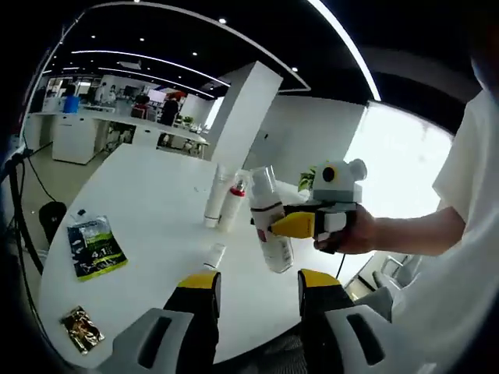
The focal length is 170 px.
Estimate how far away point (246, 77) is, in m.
2.440
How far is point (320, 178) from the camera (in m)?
0.243
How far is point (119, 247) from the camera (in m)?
0.221
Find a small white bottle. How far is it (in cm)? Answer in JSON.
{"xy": [236, 194], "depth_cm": 43.3}
